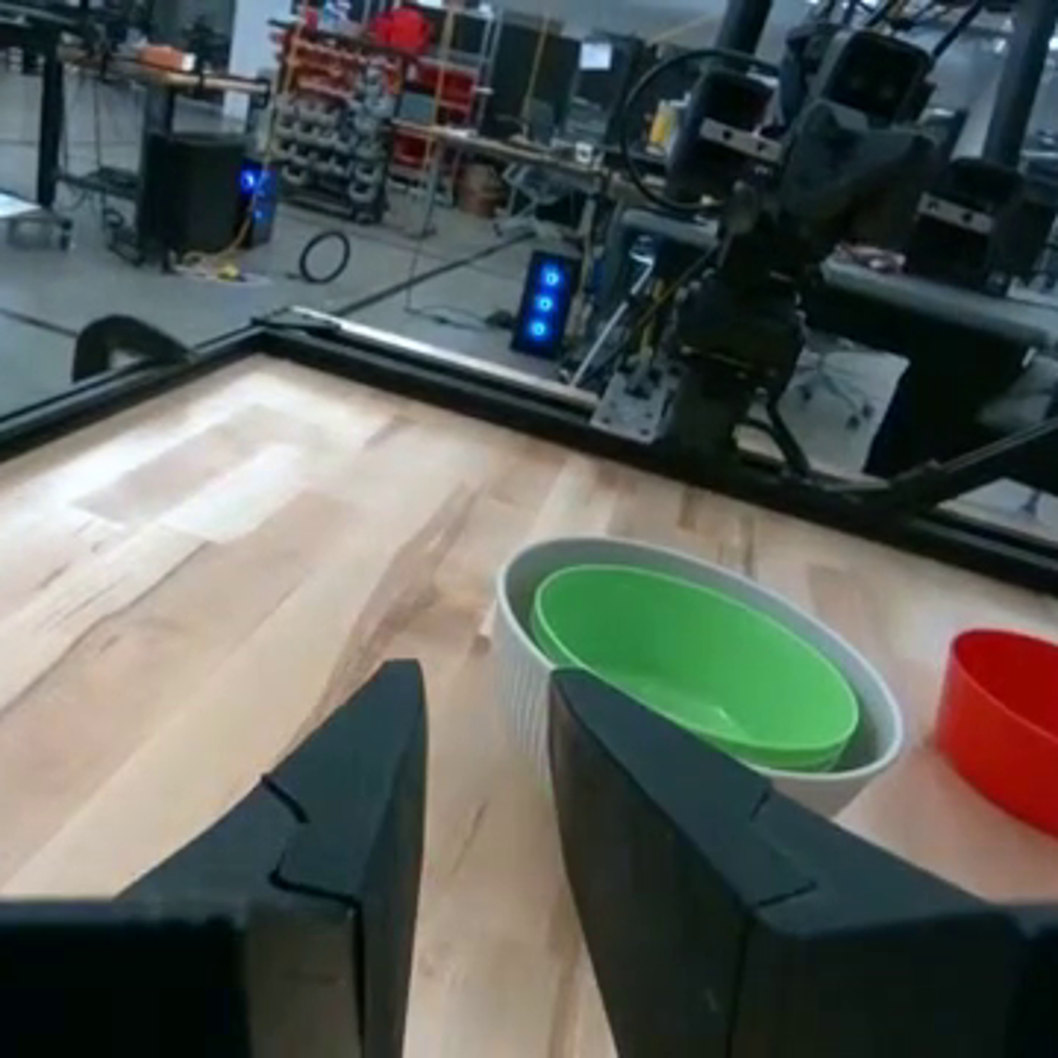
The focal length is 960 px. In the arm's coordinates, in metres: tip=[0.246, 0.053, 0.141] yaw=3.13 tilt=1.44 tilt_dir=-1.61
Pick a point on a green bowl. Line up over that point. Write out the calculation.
Green bowl: pixel (692, 650)
Spot straight below the gripper: below the image
Error right in the image: about 0.149 m
Error up in the image: about 0.263 m
Image right, in the arm's axes = (cos(yaw), sin(yaw)) = (cos(3.13), sin(3.13)) = (-1.000, 0.012)
Image up, in the arm's axes = (-sin(yaw), cos(yaw)) = (-0.012, -1.000)
Move = error right * image right + error up * image up = 0.149 * (-1.000, 0.012) + 0.263 * (-0.012, -1.000) = (-0.152, -0.261) m
Target = tip + move = (0.246, 0.053) + (-0.152, -0.261) = (0.094, -0.208) m
Length of the move = sqrt((-0.152)^2 + (-0.261)^2) = 0.302 m
Lined up before the move (within 0.02 m)? 0.302 >= 0.02, so no
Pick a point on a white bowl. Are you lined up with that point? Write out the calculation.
White bowl: pixel (841, 783)
Spot straight below the gripper: below the image
Error right in the image: about 0.155 m
Error up in the image: about 0.145 m
Image right, in the arm's axes = (cos(yaw), sin(yaw)) = (cos(3.13), sin(3.13)) = (-1.000, 0.012)
Image up, in the arm's axes = (-sin(yaw), cos(yaw)) = (-0.012, -1.000)
Move = error right * image right + error up * image up = 0.155 * (-1.000, 0.012) + 0.145 * (-0.012, -1.000) = (-0.157, -0.143) m
Target = tip + move = (0.246, 0.053) + (-0.157, -0.143) = (0.089, -0.090) m
Length of the move = sqrt((-0.157)^2 + (-0.143)^2) = 0.212 m
Lined up (within 0.02 m)? 0.212 >= 0.02, so no
